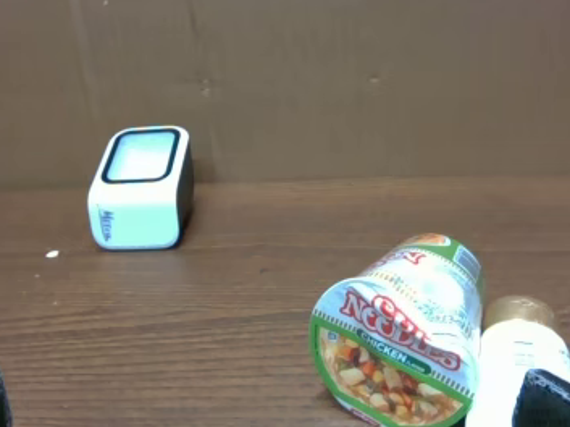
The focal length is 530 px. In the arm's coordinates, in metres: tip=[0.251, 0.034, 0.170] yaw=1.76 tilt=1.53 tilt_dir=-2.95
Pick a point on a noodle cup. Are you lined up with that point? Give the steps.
Noodle cup: at (402, 332)
Spot straight below the gripper: below the image
Gap right in the image ≈ 0.064 m
Gap up in the image ≈ 0.146 m
Image right, in the arm's axes = (cos(yaw), sin(yaw)) = (cos(1.76), sin(1.76)) = (-0.188, 0.982)
Image up, in the arm's axes = (-sin(yaw), cos(yaw)) = (-0.982, -0.188)
Move = gap right × image right + gap up × image up = 0.064 × (-0.188, 0.982) + 0.146 × (-0.982, -0.188) = (-0.155, 0.035) m
Goal = tip + move = (0.251, 0.034) + (-0.155, 0.035) = (0.096, 0.069) m
Length of the move = √((-0.155)² + 0.035²) = 0.159 m
Lined up (within 0.02 m)? 0.159 ≥ 0.02, so no
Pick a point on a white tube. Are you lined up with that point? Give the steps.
White tube: at (496, 418)
Spot straight below the gripper: below the image
Gap right in the image ≈ 0.104 m
Gap up in the image ≈ 0.116 m
Image right, in the arm's axes = (cos(yaw), sin(yaw)) = (cos(1.76), sin(1.76)) = (-0.188, 0.982)
Image up, in the arm's axes = (-sin(yaw), cos(yaw)) = (-0.982, -0.188)
Move = gap right × image right + gap up × image up = 0.104 × (-0.188, 0.982) + 0.116 × (-0.982, -0.188) = (-0.133, 0.080) m
Goal = tip + move = (0.251, 0.034) + (-0.133, 0.080) = (0.118, 0.114) m
Length of the move = √((-0.133)² + 0.080²) = 0.155 m
Lined up (within 0.02 m)? 0.155 ≥ 0.02, so no
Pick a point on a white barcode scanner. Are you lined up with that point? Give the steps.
White barcode scanner: at (142, 186)
Spot straight below the gripper: below the image
Gap right in the image ≈ -0.127 m
Gap up in the image ≈ 0.386 m
Image right, in the arm's axes = (cos(yaw), sin(yaw)) = (cos(1.76), sin(1.76)) = (-0.188, 0.982)
Image up, in the arm's axes = (-sin(yaw), cos(yaw)) = (-0.982, -0.188)
Move = gap right × image right + gap up × image up = -0.127 × (-0.188, 0.982) + 0.386 × (-0.982, -0.188) = (-0.355, -0.197) m
Goal = tip + move = (0.251, 0.034) + (-0.355, -0.197) = (-0.104, -0.163) m
Length of the move = √((-0.355)² + (-0.197)²) = 0.406 m
Lined up (within 0.02 m)? 0.406 ≥ 0.02, so no
